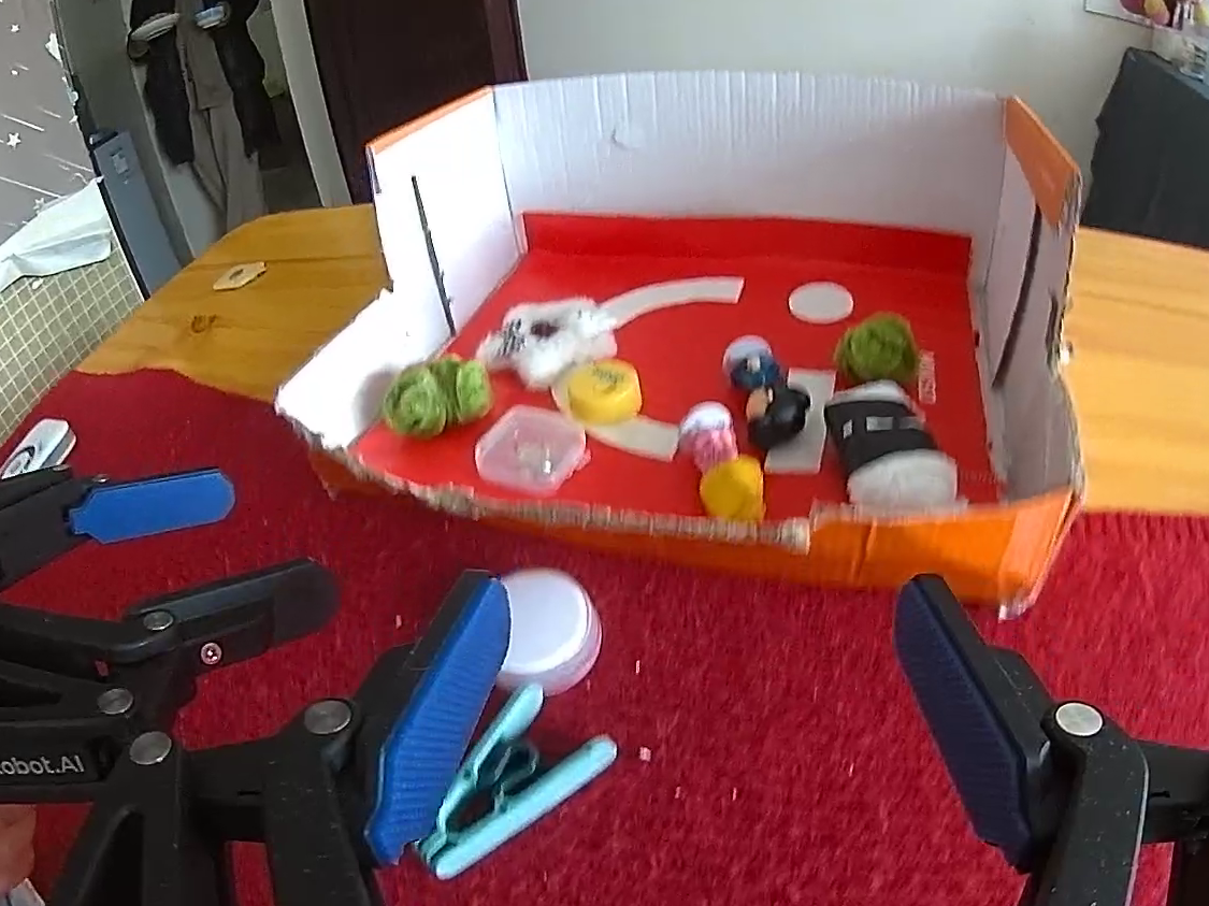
A pointer held at the black-and-white plush roll should indicate the white fluffy toy. Which way in the image does it aim horizontally, right or left? Left.
Which piece, left or right, would the black-and-white plush roll land in if the picture were sliced top to bottom at a point between the black-and-white plush roll and the yellow round lid? Right.
From the camera's view, a person staring at the white fluffy toy hears 'look at the yellow rubber duck'. Which way do they turn, right or left? Right.
